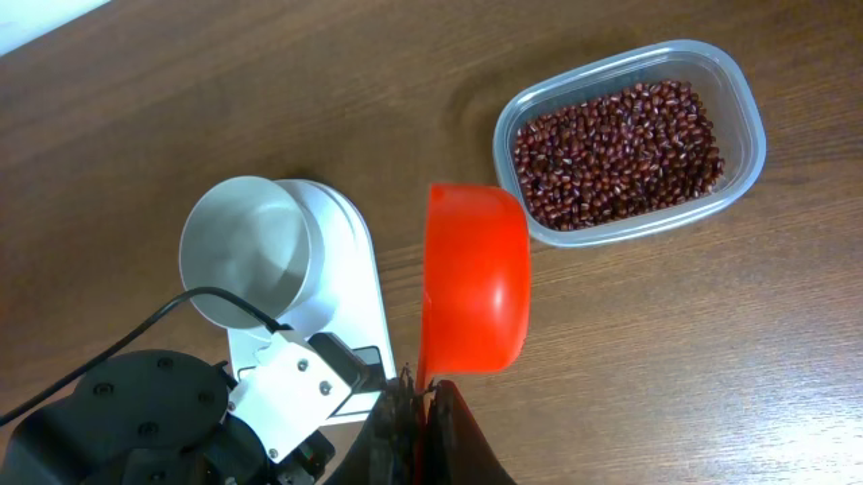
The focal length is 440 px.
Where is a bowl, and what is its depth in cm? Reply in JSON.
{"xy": [691, 61], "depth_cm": 28.7}
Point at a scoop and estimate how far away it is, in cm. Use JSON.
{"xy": [487, 328], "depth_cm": 10.6}
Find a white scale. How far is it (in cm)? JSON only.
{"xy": [343, 310], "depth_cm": 37.7}
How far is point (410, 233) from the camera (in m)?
0.395
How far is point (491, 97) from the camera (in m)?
0.389
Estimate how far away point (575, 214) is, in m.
0.313
